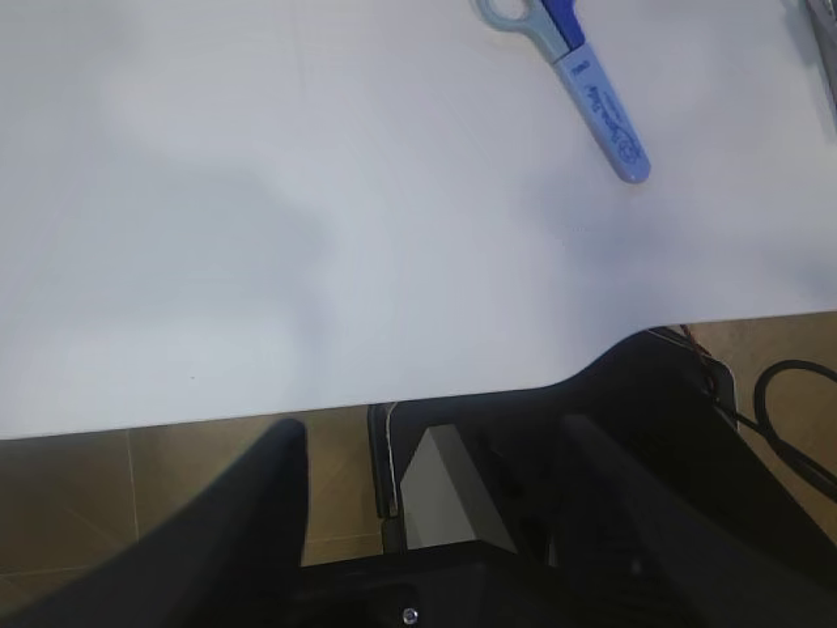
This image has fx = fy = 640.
Which direction, left or right, aligns the end effector with the scissors at <547, 22>? Reply in plain English. It's right for the scissors at <547, 22>.
Identify whether the end effector should move up or down in the wrist image to point at the scissors at <547, 22>. Reply in plain English. That's a move up.
